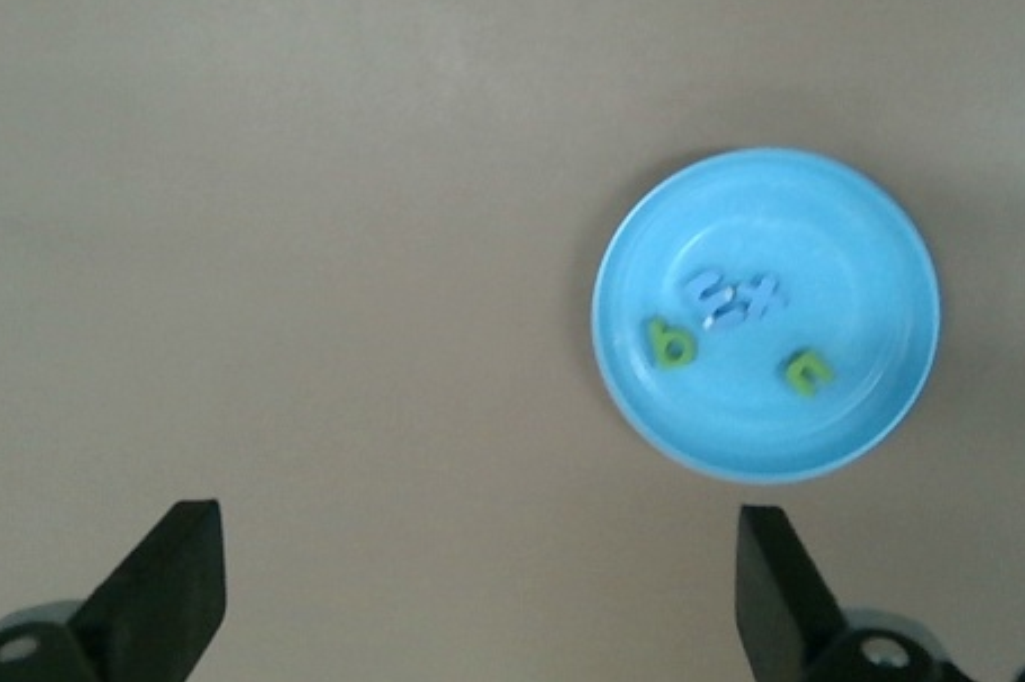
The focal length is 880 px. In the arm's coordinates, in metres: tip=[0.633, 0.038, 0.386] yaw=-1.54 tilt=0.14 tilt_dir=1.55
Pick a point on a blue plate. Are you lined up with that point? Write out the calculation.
Blue plate: pixel (764, 300)
Going straight down, the gripper lands at: (600, 280)
Error right in the picture ≈ 0.098 m
Error up in the picture ≈ -0.015 m
Picture right, in the arm's axes = (cos(yaw), sin(yaw)) = (cos(-1.54), sin(-1.54)) = (0.031, -1.000)
Picture up, in the arm's axes = (-sin(yaw), cos(yaw)) = (1.000, 0.031)
Move = error right · picture right + error up · picture up = 0.098 · (0.031, -1.000) + (-0.015) · (1.000, 0.031) = (-0.012, -0.098) m
New position = tip + move = (0.633, 0.038) + (-0.012, -0.098) = (0.621, -0.060) m
Distance to move = √((-0.012)² + (-0.098)²) = 0.099 m
Lined up (within 0.02 m)? 0.099 ≥ 0.02, so no
